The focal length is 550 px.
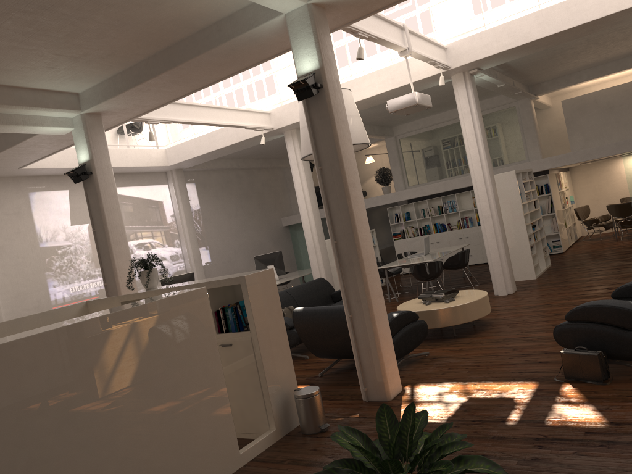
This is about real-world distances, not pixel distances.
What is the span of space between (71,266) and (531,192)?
40.1 feet

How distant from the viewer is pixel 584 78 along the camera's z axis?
53.8ft

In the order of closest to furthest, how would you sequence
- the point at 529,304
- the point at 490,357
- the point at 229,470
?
the point at 229,470 → the point at 490,357 → the point at 529,304

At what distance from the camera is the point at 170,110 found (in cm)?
1124

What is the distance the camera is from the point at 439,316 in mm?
9068

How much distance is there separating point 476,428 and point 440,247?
45.5 ft

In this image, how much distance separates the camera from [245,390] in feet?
21.0

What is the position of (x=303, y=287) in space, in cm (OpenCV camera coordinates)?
(-28, 112, 1213)

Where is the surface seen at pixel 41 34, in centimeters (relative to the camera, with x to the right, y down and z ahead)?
(-342, -252, 682)

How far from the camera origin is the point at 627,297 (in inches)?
274

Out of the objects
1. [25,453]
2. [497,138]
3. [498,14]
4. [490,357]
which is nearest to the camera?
[25,453]

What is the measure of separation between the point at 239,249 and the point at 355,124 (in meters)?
10.5

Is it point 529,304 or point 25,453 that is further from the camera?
point 529,304

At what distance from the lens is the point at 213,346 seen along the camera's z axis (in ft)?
18.5

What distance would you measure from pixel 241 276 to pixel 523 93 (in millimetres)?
12744

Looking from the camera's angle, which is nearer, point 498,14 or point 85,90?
point 85,90

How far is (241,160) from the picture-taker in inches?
788

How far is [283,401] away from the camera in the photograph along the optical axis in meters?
6.41

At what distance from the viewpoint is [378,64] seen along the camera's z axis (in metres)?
13.5

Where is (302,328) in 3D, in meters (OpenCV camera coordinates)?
(-0.20, 1.38, 8.31)

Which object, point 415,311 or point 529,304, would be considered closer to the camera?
point 415,311

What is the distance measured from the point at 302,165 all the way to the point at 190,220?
480cm

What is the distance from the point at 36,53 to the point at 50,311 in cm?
347
